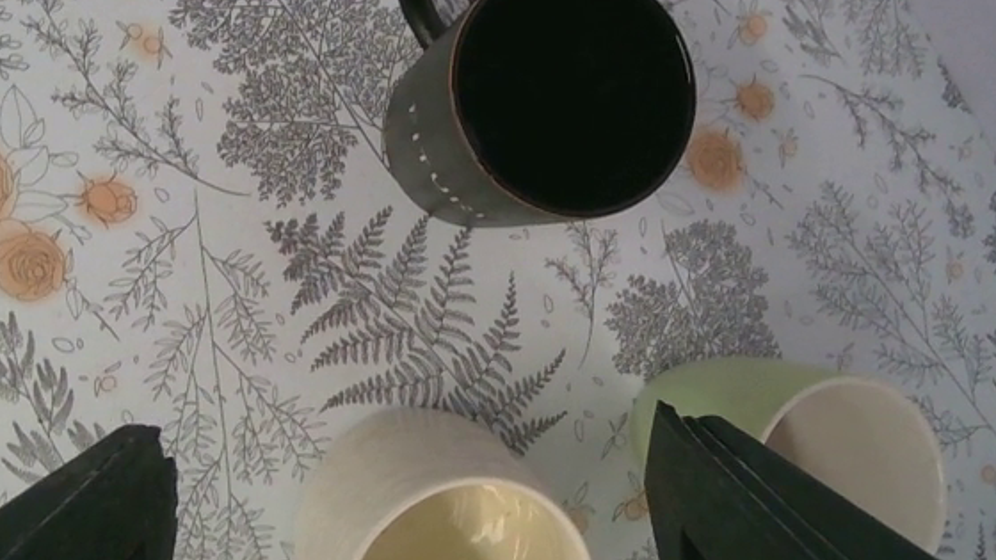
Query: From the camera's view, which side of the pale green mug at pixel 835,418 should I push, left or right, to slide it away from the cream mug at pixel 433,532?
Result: left
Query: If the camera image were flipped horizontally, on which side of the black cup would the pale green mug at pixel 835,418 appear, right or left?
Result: left
